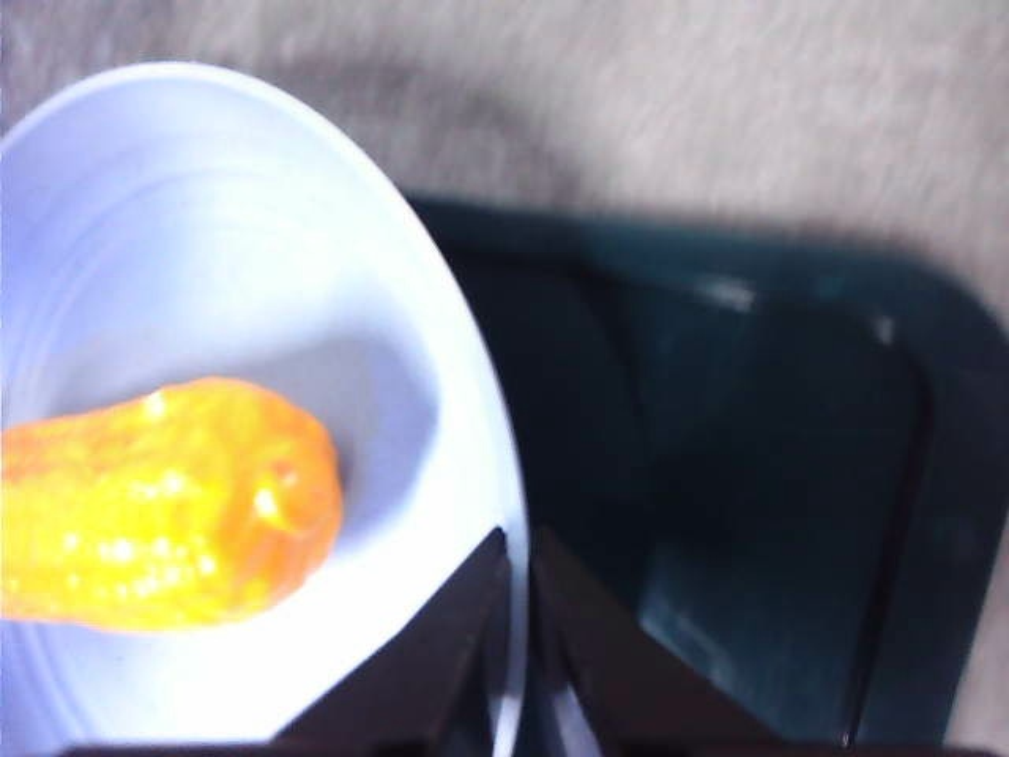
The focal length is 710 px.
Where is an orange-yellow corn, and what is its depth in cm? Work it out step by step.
Position in the image: (180, 505)
Edge pixels: (171, 387), (171, 628)
Span in pixels = 628 - 387 = 241 px
Real span ≈ 4.4 cm
Distance = focal length × real span / span in pixels = 710 × 4.4 / 241 = 13.0 cm
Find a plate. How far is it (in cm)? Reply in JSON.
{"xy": [197, 229], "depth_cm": 16.0}
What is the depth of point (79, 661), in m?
0.18
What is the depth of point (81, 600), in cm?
13.3
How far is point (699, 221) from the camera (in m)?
0.13
